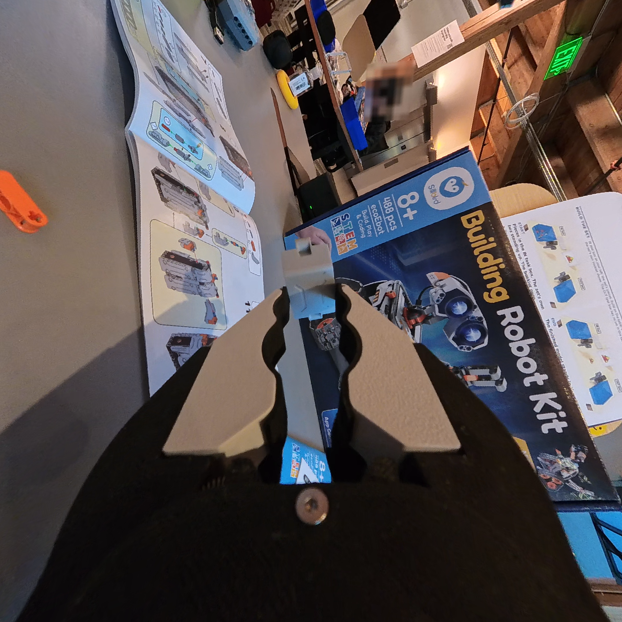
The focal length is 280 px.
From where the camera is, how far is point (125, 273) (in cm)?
15.0

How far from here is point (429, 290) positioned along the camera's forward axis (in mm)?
267

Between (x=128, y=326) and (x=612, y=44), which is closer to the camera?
(x=128, y=326)

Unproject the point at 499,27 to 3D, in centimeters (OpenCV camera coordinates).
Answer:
(181.2, -269.7, 261.9)

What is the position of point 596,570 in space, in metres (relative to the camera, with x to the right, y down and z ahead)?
(3.218, 2.930, 3.007)

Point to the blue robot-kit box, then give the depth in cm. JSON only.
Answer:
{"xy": [450, 322], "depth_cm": 25.4}

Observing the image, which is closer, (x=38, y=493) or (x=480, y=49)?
(x=38, y=493)

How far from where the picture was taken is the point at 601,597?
1873mm

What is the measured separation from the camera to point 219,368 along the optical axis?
3.38 inches

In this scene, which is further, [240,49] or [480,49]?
[480,49]

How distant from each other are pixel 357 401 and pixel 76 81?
22.4cm

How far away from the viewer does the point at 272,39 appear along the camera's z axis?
52.2cm

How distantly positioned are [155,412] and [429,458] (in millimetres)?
68

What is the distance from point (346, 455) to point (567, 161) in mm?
6119

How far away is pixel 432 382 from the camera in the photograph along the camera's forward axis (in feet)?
0.26

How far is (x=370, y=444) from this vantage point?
0.224ft

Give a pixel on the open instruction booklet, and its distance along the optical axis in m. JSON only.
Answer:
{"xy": [186, 197], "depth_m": 0.199}

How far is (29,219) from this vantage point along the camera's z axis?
0.367ft

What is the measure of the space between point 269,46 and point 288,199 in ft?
1.14

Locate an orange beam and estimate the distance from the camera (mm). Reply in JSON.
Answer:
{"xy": [15, 201], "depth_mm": 109}
